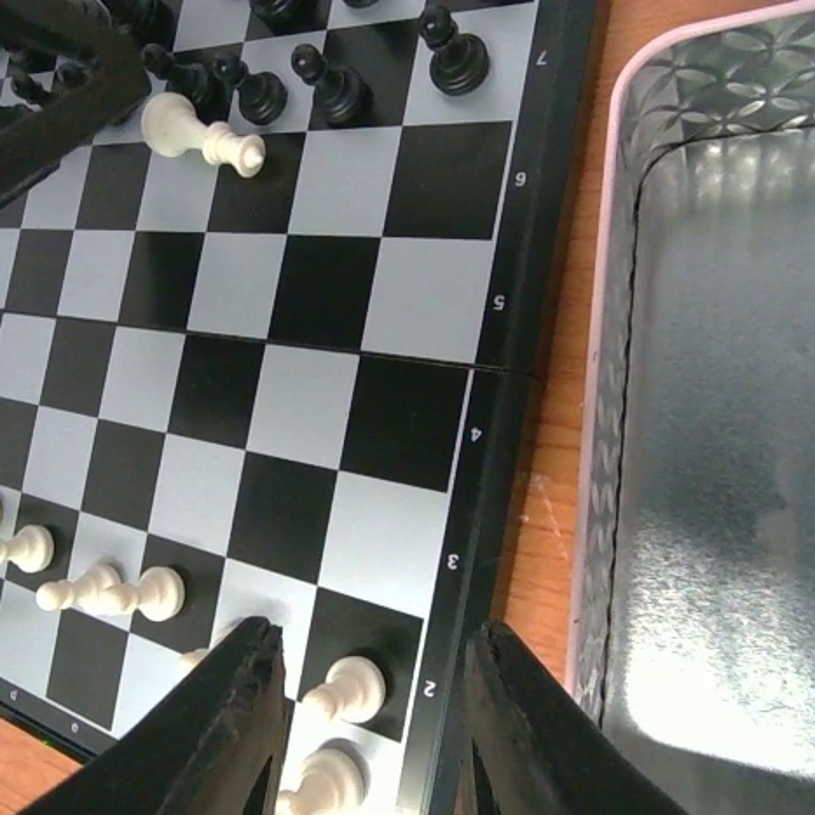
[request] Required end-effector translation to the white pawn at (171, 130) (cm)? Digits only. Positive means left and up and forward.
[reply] 6.6, 5.4, 16.0
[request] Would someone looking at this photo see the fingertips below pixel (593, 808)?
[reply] no
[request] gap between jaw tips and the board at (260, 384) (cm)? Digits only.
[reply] 11.7
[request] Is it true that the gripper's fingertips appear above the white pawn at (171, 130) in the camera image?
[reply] no
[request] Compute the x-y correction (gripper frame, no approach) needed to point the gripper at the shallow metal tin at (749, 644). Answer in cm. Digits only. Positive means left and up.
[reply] -8.1, -4.0
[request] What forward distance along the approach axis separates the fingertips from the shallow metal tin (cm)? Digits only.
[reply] 3.9
